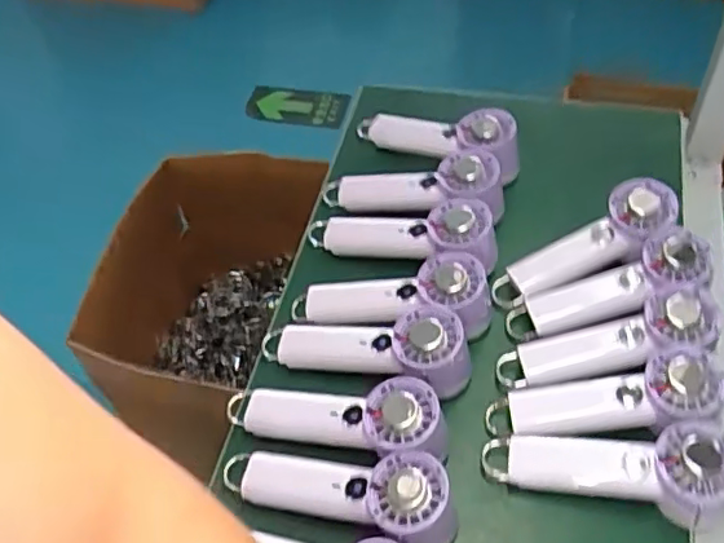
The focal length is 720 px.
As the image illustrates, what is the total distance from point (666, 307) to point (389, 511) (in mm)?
301

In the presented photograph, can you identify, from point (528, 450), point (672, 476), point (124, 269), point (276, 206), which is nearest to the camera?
point (672, 476)

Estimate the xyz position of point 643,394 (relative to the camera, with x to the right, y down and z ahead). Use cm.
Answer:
(23.6, 10.3, 59.5)

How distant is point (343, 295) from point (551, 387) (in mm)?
223

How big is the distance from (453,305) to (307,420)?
0.167 m

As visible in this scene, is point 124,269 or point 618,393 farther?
point 124,269

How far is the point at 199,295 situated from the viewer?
1.616 meters

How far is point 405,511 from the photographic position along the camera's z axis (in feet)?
1.801

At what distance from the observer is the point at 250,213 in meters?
1.449

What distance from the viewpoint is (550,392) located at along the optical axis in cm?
63.8

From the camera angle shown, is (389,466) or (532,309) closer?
(389,466)

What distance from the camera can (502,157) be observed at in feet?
2.522

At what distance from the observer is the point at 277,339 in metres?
0.714

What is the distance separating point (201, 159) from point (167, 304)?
0.466m

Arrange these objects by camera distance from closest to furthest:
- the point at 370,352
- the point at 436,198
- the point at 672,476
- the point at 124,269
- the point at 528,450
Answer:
the point at 672,476 → the point at 528,450 → the point at 370,352 → the point at 436,198 → the point at 124,269

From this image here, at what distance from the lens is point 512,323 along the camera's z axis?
0.713 meters

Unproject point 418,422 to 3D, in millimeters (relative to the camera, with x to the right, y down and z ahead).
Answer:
(46, 123, 588)

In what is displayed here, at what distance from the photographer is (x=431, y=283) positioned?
2.245 feet

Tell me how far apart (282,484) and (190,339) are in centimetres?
92.4

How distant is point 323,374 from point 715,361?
13.58 inches

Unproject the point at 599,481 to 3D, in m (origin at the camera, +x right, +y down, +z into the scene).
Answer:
(0.194, 0.172, 0.582)

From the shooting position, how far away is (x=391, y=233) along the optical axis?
0.766m

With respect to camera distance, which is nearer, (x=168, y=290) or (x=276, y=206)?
(x=276, y=206)
